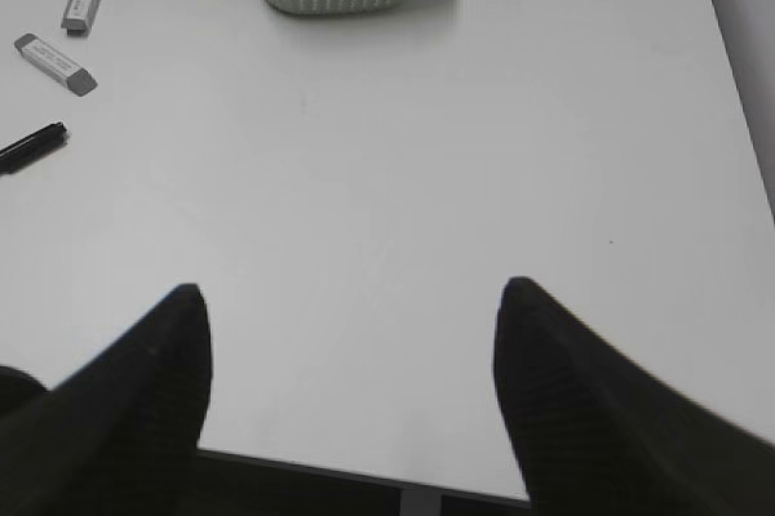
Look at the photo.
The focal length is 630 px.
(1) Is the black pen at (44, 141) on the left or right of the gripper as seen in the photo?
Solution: left
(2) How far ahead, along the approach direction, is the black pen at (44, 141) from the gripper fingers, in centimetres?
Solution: 28.0 cm
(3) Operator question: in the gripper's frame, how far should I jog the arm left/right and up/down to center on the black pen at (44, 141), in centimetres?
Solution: left: 18.9 cm; down: 5.8 cm
